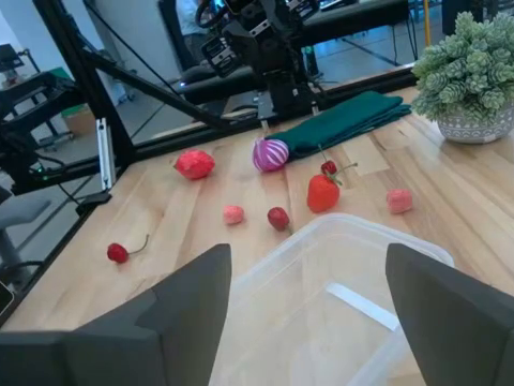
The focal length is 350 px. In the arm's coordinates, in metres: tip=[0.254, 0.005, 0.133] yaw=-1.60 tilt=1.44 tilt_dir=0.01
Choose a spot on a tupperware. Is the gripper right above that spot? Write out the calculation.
Tupperware: pixel (337, 290)
Spot straight below the gripper: below the picture
Gap right in the picture: about -0.004 m
Gap up in the picture: about 0.138 m
Picture right, in the arm's axes = (cos(yaw), sin(yaw)) = (cos(-1.60), sin(-1.60)) = (-0.029, -1.000)
Picture up, in the arm's axes = (-sin(yaw), cos(yaw)) = (1.000, -0.029)
Move = gap right * picture right + gap up * picture up = -0.004 * (-0.029, -1.000) + 0.138 * (1.000, -0.029) = (0.138, 0.000) m
Target = tip + move = (0.254, 0.005) + (0.138, 0.000) = (0.392, 0.005) m
Length of the move = sqrt(0.138^2 + 0.000^2) = 0.138 m
Lined up (within 0.02 m)? 0.138 >= 0.02, so no
